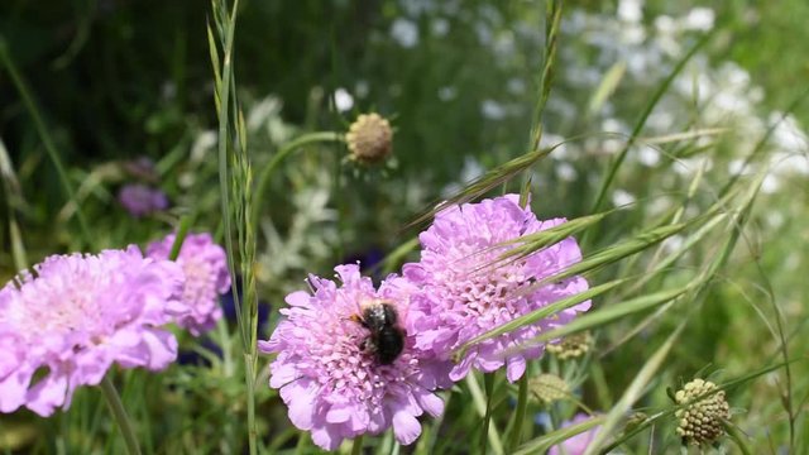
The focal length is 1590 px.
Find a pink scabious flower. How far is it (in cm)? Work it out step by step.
Location: (487, 285)
Opposite edges: (453, 379), (518, 196)
Size in pixels = sqrt((518 - 453)^2 + (379 - 196)^2) = 194 px
Real size ≈ 5.1 cm
Depth = focal length * real size / size in pixels = 1590 * 5.1 / 194 = 41.8 cm
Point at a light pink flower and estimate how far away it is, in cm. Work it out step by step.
Location: (348, 364)
Opposite edges: (295, 293), (408, 442)
Size in pixels = sqrt((408 - 295)^2 + (442 - 293)^2) = 187 px
Real size ≈ 5.0 cm
Depth = focal length * real size / size in pixels = 1590 * 5.0 / 187 = 42.5 cm
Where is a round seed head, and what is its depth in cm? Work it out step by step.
Location: (700, 412)
Opposite edges: (699, 379), (702, 445)
Size in pixels = sqrt((702 - 699)^2 + (445 - 379)^2) = 66 px
Real size ≈ 1.8 cm
Depth = focal length * real size / size in pixels = 1590 * 1.8 / 66 = 43.4 cm
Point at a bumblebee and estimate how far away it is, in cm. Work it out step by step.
Location: (382, 330)
Opposite edges: (372, 300), (391, 363)
Size in pixels = sqrt((391 - 372)^2 + (363 - 300)^2) = 66 px
Real size ≈ 1.7 cm
Depth = focal length * real size / size in pixels = 1590 * 1.7 / 66 = 41.0 cm
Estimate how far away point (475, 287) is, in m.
0.417
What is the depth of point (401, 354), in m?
0.421
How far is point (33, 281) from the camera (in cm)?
43.7
